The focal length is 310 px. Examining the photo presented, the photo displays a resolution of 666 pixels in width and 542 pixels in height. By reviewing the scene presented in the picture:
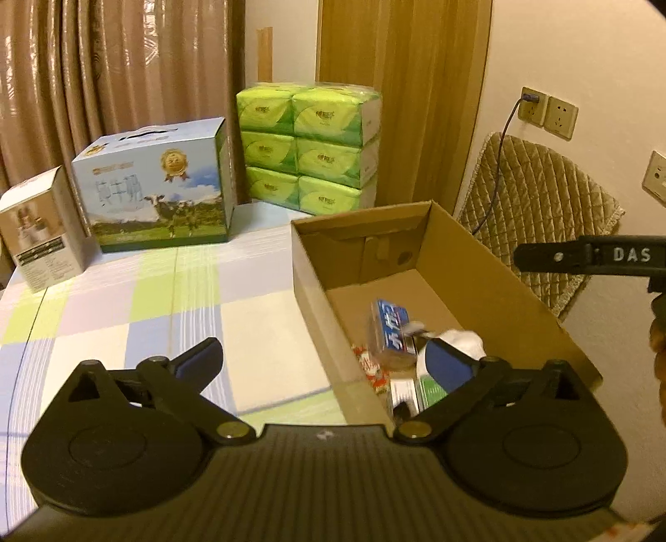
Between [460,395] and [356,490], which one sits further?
[460,395]

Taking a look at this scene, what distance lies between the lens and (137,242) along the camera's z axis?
49.9 cm

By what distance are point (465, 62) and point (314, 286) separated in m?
0.743

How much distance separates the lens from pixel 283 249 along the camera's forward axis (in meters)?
0.534

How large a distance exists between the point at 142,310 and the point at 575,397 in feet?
1.599

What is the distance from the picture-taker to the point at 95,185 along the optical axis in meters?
0.411

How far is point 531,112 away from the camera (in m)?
0.582

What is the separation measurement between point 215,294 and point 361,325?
0.216 meters

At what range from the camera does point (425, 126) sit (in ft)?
2.322

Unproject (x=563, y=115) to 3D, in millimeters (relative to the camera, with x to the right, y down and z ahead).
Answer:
(555, -348, 501)

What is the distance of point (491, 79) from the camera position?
0.660 m

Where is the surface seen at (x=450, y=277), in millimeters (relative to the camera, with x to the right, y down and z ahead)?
(179, 16, 421)

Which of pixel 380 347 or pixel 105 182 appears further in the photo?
pixel 105 182

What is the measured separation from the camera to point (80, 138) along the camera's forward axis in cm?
91.3

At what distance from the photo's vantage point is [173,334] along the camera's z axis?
0.379 m

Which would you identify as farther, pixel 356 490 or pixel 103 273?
pixel 103 273

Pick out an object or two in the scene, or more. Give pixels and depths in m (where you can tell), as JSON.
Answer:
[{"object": "quilted chair", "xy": [537, 200], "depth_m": 0.598}, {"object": "blue floss-pick case", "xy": [389, 329], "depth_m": 0.342}, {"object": "small white box", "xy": [39, 229]}, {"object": "milk carton box", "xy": [157, 184], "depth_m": 0.441}, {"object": "open cardboard box", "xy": [500, 271], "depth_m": 0.323}, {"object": "white cloth", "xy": [464, 340], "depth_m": 0.306}]

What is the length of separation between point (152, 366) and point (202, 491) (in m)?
0.055
